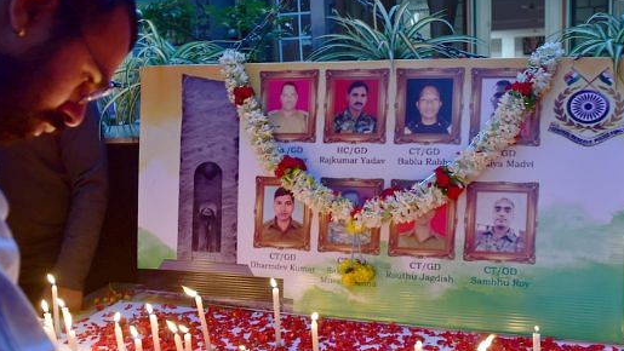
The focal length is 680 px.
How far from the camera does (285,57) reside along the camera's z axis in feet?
25.3

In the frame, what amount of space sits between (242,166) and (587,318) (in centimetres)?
127

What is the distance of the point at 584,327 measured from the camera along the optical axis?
218 centimetres

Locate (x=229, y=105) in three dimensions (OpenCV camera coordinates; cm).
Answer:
(-31, -26, 254)

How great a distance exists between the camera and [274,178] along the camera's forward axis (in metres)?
2.47

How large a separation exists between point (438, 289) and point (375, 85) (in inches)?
28.9

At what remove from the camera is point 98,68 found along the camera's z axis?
816mm

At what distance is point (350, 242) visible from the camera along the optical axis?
94.5 inches

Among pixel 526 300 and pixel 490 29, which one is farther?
pixel 490 29

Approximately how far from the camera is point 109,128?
9.43ft

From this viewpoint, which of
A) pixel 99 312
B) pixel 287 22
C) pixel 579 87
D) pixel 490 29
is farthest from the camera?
pixel 490 29

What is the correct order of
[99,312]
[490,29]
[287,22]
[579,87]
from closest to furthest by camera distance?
[579,87]
[99,312]
[287,22]
[490,29]

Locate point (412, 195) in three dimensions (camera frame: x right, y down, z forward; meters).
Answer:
(0.33, 0.07, 2.26)

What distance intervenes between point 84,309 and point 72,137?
72 centimetres

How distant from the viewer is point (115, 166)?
281 centimetres

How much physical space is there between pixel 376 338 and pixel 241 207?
688mm

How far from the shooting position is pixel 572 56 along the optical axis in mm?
2238

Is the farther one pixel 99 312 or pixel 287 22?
pixel 287 22

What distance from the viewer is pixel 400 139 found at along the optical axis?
235cm

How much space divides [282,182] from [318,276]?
14.2 inches

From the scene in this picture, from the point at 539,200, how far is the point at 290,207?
2.78 feet

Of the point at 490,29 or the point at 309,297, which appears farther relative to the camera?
the point at 490,29

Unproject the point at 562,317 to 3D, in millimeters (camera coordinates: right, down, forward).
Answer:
(796, 453, 2200)
